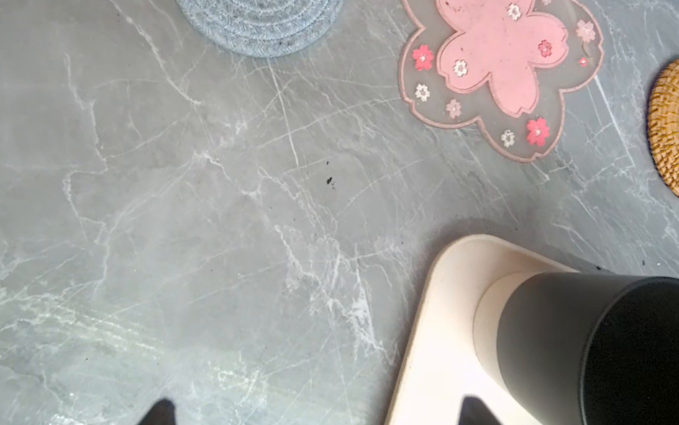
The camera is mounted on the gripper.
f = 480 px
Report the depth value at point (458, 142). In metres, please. 0.313 metres
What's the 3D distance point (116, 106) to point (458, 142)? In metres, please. 0.209 metres
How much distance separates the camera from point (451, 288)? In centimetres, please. 30.8 centimetres
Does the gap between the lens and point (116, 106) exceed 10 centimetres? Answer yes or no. Yes
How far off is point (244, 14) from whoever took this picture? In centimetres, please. 27.4 centimetres
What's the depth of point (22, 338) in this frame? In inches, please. 10.0 inches
